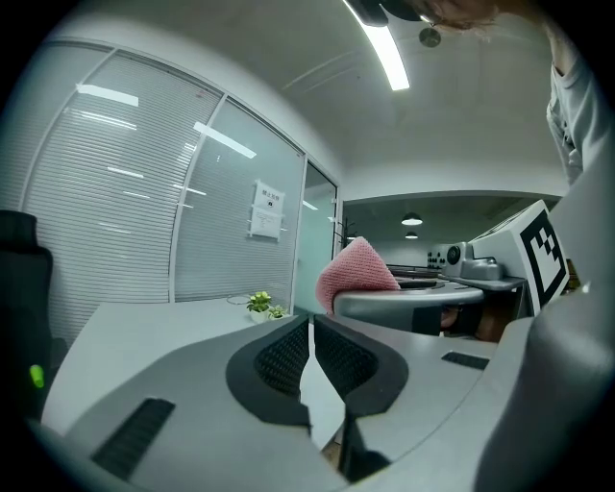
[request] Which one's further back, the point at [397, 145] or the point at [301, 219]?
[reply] point at [397, 145]
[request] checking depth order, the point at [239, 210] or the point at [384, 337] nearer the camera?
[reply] point at [384, 337]
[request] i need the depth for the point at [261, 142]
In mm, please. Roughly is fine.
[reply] 1120
